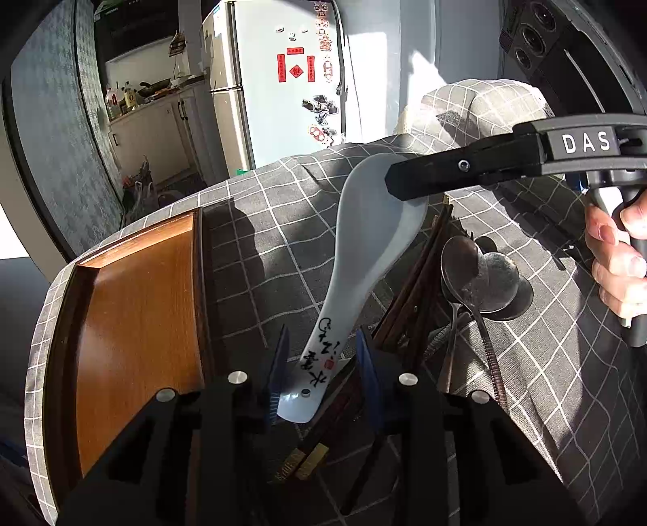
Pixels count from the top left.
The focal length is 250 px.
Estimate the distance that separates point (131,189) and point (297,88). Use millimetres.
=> 1332 mm
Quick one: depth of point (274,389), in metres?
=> 0.079 m
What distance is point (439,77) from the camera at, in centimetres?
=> 61.7 cm
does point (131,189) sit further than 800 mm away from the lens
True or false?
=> true
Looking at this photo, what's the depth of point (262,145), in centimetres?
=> 72.4 cm
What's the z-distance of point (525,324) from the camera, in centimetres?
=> 13.8 cm
